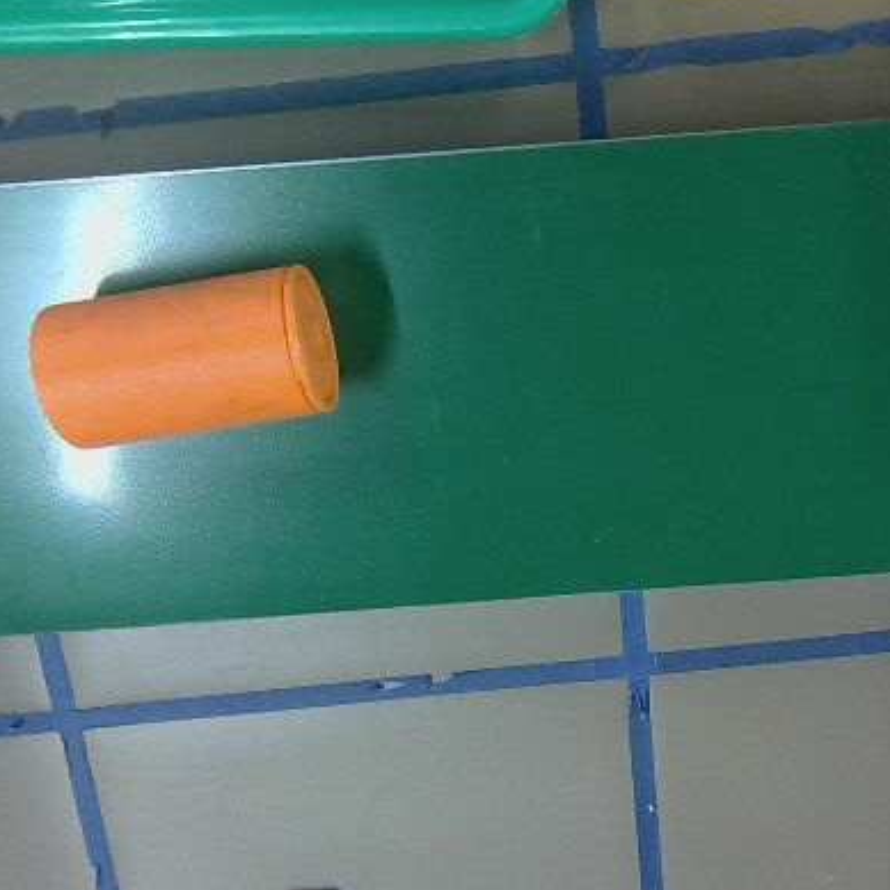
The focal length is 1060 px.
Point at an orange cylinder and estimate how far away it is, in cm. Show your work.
Position in the image: (227, 351)
Endpoints: (36, 384), (332, 335)
Size in the image = √((332 - 36)² + (384 - 335)²) = 300 px
Real size ≈ 8.9 cm
Depth = focal length · real size / size in the image = 1060 · 8.9 / 300 = 31.4 cm
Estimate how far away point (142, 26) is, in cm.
36.1
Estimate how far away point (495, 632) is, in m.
0.449
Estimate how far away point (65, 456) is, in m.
0.356
